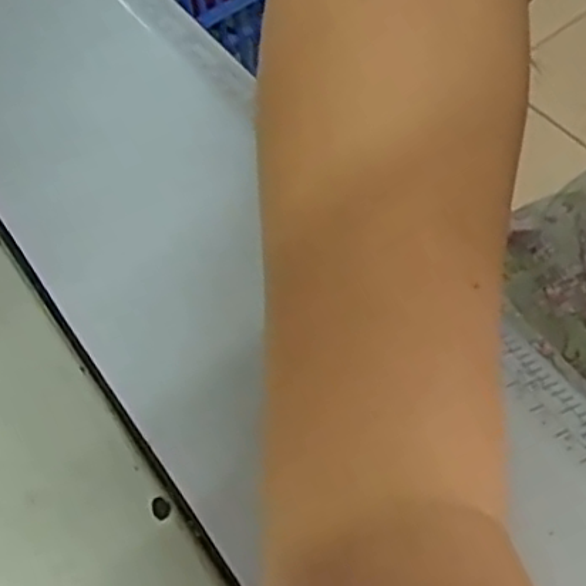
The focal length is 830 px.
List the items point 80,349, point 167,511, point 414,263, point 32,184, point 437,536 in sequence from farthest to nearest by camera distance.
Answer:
point 32,184 > point 80,349 > point 167,511 > point 414,263 > point 437,536

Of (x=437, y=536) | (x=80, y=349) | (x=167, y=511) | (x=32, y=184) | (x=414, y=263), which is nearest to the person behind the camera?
(x=437, y=536)

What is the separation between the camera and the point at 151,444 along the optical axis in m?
0.248

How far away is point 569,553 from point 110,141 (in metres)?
0.210

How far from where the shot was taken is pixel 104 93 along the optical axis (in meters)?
0.326

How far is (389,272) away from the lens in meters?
0.204

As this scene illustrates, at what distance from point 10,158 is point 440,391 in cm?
19.8

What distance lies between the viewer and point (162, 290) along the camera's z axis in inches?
10.76

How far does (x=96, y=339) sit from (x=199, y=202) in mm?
60

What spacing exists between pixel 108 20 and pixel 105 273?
13.3 cm

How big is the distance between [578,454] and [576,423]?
0.59 inches

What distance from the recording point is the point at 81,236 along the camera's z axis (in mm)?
292

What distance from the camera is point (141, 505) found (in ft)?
0.776

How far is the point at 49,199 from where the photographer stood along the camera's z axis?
304 mm

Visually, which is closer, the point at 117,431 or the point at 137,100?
the point at 117,431

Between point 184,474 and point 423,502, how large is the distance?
0.085 metres

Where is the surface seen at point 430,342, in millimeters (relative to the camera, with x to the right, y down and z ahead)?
(32, 12, 196)

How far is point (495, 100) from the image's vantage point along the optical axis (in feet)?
0.759

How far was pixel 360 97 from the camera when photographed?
223mm

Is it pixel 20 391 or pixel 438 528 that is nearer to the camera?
pixel 438 528

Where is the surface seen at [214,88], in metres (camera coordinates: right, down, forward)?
(-0.031, -0.081, 0.329)

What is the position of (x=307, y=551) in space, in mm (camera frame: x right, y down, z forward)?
(3, 58, 185)

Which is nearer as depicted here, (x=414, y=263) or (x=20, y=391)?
(x=414, y=263)
